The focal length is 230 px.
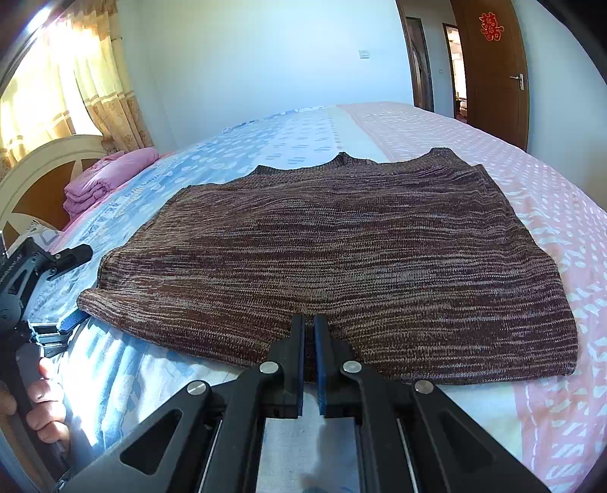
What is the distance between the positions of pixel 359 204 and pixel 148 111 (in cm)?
235.9

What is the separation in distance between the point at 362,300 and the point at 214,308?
0.088m

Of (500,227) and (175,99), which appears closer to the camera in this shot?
(500,227)

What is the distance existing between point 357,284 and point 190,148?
113.3cm

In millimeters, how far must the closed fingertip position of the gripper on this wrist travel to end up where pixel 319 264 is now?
40

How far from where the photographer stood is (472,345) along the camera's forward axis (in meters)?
0.087

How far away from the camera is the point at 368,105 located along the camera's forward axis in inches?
33.24

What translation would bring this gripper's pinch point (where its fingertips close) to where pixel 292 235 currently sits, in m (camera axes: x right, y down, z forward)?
(-0.011, -0.055, 0.042)

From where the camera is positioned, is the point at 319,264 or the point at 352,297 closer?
the point at 352,297

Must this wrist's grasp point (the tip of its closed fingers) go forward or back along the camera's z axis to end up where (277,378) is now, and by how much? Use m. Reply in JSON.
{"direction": "back", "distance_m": 0.057}

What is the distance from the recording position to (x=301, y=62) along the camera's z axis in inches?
59.47

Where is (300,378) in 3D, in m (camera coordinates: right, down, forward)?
(-0.002, 0.042, 0.075)

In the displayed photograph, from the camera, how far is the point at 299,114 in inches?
36.21

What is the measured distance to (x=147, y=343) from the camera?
130 millimetres

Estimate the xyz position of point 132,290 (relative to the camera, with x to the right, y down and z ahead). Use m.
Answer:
(-0.157, 0.027, 0.167)

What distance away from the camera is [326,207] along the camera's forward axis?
0.188 meters

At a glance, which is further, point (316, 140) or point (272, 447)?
point (316, 140)

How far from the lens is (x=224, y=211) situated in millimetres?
218

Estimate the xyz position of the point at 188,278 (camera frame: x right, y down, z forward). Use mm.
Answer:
(-90, 14, 163)

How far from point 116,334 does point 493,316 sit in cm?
26.5

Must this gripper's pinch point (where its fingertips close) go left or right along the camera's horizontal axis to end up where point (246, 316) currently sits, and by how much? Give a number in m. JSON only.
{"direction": "left", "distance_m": 0.035}

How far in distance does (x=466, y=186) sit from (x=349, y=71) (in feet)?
7.004

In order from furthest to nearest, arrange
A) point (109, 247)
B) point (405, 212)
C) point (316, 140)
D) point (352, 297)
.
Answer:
point (316, 140) → point (109, 247) → point (405, 212) → point (352, 297)

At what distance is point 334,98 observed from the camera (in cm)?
173.3

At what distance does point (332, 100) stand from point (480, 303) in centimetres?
221.6

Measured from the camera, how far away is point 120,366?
115 millimetres

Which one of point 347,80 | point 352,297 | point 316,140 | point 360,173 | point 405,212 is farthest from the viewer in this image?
point 347,80
